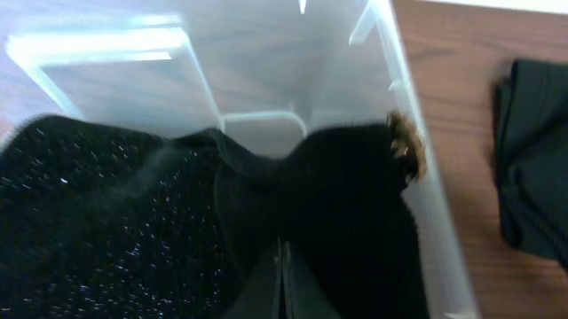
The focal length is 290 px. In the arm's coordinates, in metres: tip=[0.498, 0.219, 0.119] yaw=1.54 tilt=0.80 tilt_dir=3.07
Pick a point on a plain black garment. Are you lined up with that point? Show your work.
Plain black garment: at (531, 128)
Where the gripper would land, going straight down: (274, 267)
Error right in the image ~ 0.225 m
Error up in the image ~ 0.117 m
Image right, in the arm's axes = (cos(yaw), sin(yaw)) = (cos(1.54), sin(1.54)) = (0.031, 1.000)
Image up, in the arm's axes = (-sin(yaw), cos(yaw)) = (-1.000, 0.031)
Move = error right * image right + error up * image up = 0.225 * (0.031, 1.000) + 0.117 * (-1.000, 0.031) = (-0.110, 0.229) m
Goal = tip + move = (0.498, 0.219) + (-0.110, 0.229) = (0.388, 0.448) m
Distance to move = sqrt((-0.110)**2 + 0.229**2) = 0.254 m
Lined up (within 0.02 m)? 0.254 >= 0.02, so no
